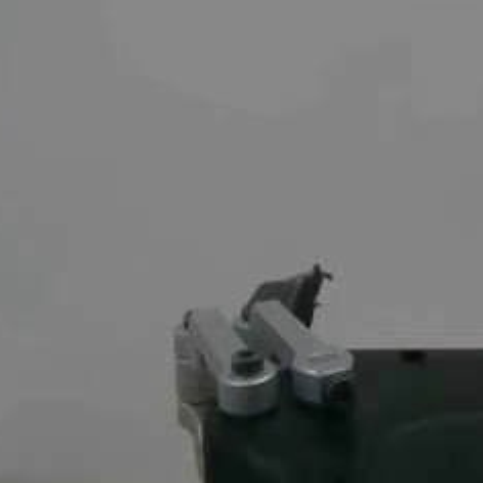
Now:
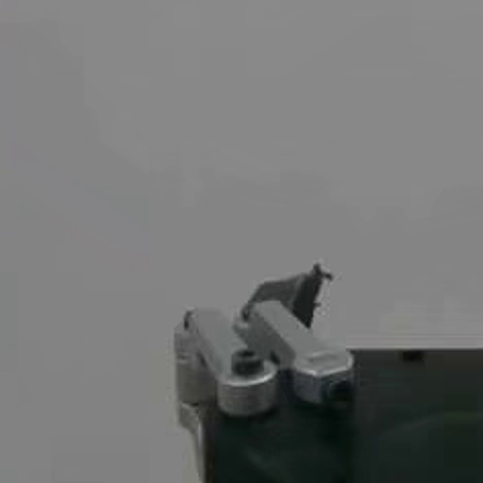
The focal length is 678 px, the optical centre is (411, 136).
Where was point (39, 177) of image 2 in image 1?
out of view
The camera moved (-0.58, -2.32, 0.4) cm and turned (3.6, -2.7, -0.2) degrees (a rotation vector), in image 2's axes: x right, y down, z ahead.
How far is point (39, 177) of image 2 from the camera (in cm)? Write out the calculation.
Match in image 1: out of view, so can't triangulate
Depth ≈ 54.7 cm
